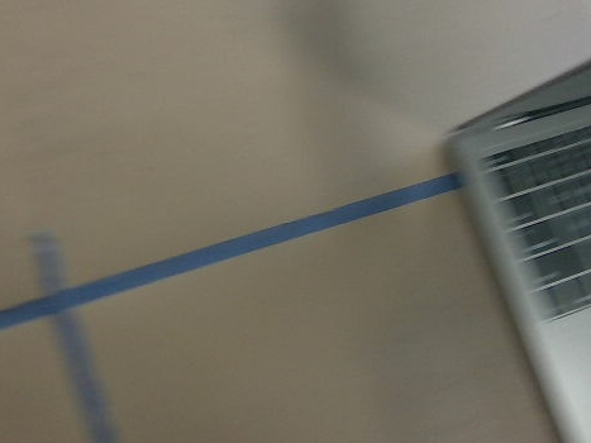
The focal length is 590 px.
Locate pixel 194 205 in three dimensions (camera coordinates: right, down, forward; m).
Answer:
(-0.056, -0.009, 0.323)

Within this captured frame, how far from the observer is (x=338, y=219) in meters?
0.34

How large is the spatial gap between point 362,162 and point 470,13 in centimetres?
12.7

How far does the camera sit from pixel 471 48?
14.85 inches

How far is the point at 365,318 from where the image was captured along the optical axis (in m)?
0.34

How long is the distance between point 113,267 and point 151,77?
0.357 feet

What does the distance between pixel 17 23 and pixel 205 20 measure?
105mm

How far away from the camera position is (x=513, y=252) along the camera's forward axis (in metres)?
0.36

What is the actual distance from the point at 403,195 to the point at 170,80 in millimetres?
151

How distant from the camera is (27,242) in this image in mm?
300

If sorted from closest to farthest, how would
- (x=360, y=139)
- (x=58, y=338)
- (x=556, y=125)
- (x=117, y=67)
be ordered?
(x=58, y=338)
(x=117, y=67)
(x=360, y=139)
(x=556, y=125)

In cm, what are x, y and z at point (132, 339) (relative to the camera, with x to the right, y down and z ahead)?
(-8.5, 6.2, 30.6)

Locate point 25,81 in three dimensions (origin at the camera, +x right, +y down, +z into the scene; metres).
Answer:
(-0.147, -0.077, 0.311)

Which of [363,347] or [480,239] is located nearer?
[363,347]

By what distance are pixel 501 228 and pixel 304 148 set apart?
127 millimetres

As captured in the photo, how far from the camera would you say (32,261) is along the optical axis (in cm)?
30.0

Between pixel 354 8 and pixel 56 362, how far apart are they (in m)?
0.27

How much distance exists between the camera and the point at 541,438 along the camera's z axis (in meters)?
0.35

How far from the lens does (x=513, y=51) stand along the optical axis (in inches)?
15.12

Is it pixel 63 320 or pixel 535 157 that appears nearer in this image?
pixel 63 320

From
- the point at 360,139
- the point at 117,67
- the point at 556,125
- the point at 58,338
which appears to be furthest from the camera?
the point at 556,125

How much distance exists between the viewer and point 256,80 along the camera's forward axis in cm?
34.2

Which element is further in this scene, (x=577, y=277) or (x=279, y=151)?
(x=577, y=277)
